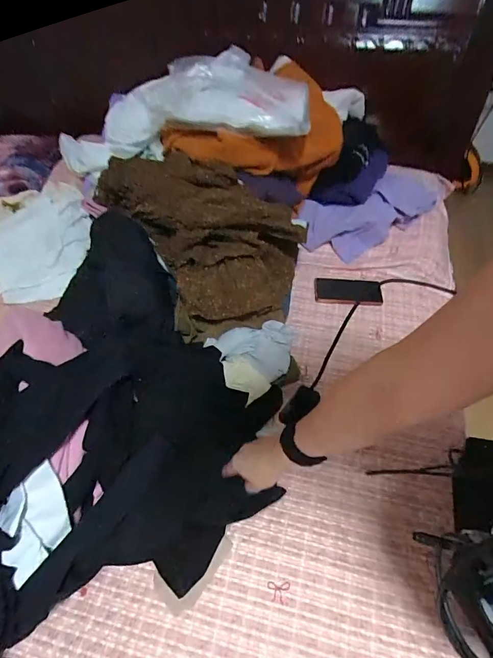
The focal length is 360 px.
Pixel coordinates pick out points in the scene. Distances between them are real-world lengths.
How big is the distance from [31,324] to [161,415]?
0.266 metres

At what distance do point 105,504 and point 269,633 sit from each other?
0.971ft

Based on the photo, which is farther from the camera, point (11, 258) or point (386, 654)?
point (11, 258)

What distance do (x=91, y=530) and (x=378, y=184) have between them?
38.60 inches

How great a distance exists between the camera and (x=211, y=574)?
54.9 cm

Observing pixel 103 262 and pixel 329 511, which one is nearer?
pixel 329 511

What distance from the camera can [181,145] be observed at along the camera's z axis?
772 millimetres

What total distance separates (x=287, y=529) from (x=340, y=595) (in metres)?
0.114

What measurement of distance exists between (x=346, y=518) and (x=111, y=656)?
39.1cm

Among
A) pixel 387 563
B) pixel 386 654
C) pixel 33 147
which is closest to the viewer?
pixel 386 654

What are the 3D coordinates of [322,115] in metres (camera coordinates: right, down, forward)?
(0.167, -0.468, 0.783)

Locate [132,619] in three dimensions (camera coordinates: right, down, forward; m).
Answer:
(-0.165, 0.420, 0.515)

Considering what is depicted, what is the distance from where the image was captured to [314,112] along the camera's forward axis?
2.482 ft

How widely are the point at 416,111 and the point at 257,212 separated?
29.40 inches

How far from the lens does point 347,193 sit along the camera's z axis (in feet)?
3.053

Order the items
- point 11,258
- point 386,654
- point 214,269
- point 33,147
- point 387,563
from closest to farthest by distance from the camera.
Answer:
1. point 386,654
2. point 387,563
3. point 214,269
4. point 11,258
5. point 33,147

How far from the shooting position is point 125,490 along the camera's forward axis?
53.1 centimetres

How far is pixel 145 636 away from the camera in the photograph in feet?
1.654

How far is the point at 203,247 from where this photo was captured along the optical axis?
71.8cm

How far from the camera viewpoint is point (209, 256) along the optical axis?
0.707m

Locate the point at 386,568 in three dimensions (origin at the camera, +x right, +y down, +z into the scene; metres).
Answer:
(0.216, 0.370, 0.550)

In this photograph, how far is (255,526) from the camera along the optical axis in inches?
22.99
